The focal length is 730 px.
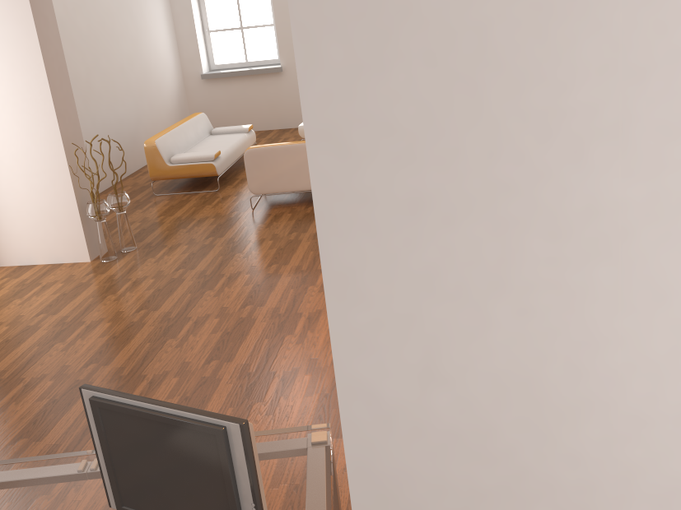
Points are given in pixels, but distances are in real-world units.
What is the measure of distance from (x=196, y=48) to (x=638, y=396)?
11633mm

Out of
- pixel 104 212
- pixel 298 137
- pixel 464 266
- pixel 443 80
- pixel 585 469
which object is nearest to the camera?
pixel 443 80

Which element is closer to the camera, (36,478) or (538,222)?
(538,222)

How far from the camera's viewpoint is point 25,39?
19.4 ft

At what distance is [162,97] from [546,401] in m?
10.8

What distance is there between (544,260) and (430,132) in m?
0.22

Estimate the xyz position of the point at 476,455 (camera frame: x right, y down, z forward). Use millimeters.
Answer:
(191, 281, 1030)

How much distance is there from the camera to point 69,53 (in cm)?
849

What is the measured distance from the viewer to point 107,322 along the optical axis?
5242 millimetres

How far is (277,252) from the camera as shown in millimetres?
6254

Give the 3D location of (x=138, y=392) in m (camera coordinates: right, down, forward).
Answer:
(-1.16, 0.79, 4.23)

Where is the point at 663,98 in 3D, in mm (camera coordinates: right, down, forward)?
(368, -179, 825)

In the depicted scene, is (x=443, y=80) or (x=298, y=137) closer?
(x=443, y=80)

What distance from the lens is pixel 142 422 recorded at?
1795mm

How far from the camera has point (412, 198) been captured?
91 centimetres

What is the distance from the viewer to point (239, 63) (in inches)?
473

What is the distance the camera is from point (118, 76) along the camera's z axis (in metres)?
9.69

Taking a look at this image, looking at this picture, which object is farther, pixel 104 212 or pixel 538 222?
pixel 104 212

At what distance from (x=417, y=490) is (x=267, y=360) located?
3412mm

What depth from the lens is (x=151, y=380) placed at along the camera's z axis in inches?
171

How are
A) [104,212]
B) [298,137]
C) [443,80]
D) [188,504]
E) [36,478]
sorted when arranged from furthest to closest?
[298,137] > [104,212] > [36,478] > [188,504] > [443,80]

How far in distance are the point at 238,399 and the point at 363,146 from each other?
3323 mm

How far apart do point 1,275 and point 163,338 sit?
2.45m
